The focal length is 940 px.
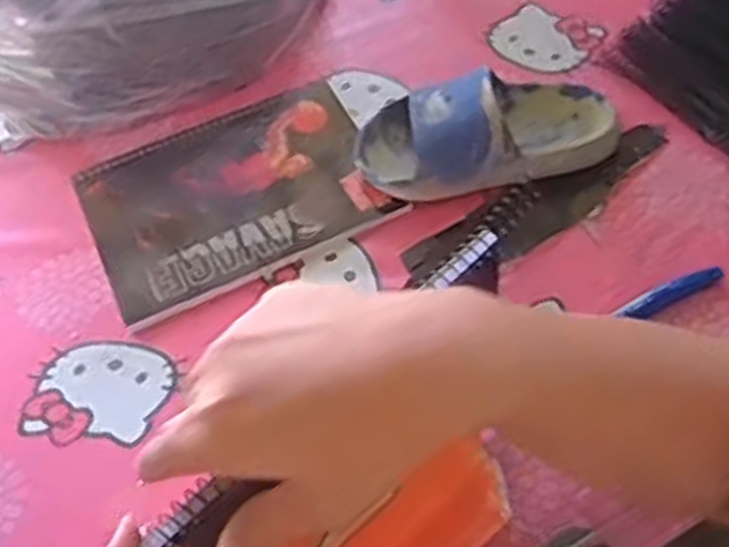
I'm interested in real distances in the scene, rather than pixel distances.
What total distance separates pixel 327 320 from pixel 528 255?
0.315 m

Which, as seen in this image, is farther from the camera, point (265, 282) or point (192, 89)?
point (192, 89)

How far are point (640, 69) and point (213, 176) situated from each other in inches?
12.68

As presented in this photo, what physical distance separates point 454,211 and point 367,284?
0.079 meters

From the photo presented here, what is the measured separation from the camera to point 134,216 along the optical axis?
65.4 cm

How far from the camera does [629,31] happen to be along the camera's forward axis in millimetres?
703

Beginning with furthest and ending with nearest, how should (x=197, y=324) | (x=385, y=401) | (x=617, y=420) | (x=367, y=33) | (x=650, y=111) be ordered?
(x=367, y=33) > (x=650, y=111) > (x=197, y=324) > (x=617, y=420) > (x=385, y=401)

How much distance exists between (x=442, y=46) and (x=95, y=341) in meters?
0.335

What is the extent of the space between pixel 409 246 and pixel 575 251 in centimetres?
10.8

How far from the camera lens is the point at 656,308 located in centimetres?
55.6

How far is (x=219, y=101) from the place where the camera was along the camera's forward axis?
719 mm

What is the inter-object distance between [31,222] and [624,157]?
414mm

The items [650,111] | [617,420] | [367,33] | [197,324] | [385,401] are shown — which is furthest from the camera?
[367,33]

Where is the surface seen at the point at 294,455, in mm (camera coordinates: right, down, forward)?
(-21, 57, 297)

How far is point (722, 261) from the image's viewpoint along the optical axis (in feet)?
1.895

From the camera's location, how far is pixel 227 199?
26.00 inches

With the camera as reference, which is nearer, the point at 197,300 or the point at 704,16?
the point at 197,300

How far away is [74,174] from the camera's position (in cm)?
68.7

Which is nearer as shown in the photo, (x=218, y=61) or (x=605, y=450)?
(x=605, y=450)

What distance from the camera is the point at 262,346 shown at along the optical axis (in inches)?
11.73

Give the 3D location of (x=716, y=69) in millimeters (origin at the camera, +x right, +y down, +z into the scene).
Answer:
(250, -145, 653)

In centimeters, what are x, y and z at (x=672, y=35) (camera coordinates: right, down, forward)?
(22.9, -17.6, 68.3)

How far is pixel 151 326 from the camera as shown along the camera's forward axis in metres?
0.602
